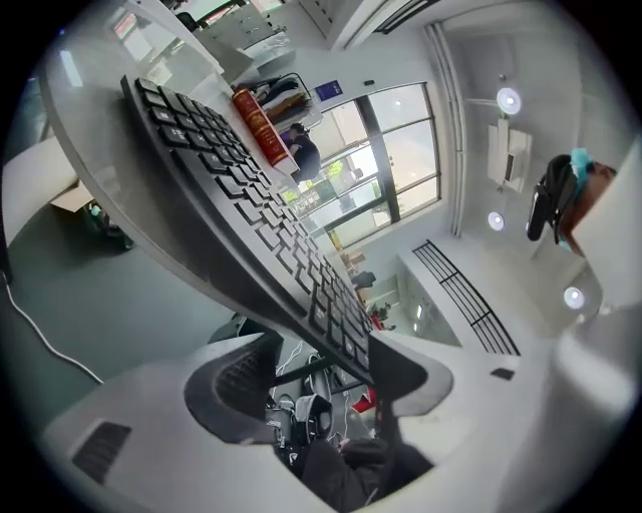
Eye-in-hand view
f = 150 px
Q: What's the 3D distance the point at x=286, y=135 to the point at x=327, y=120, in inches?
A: 47.8
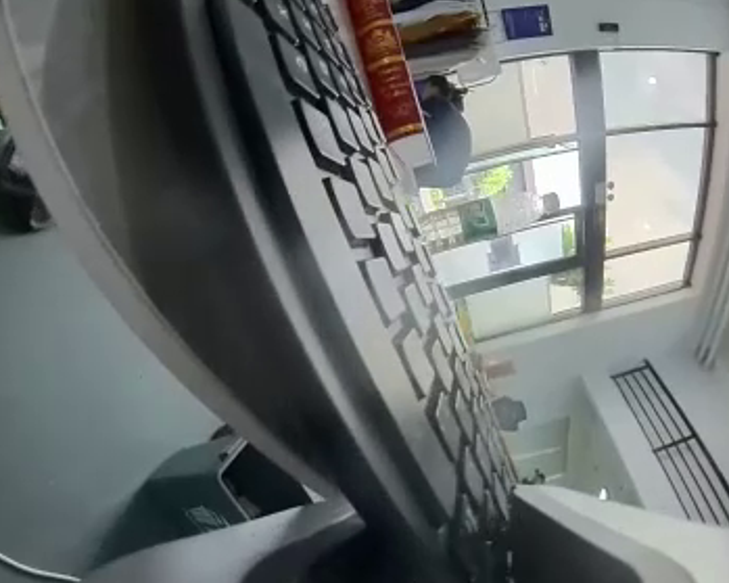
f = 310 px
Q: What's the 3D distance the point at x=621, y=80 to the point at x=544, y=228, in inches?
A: 76.8
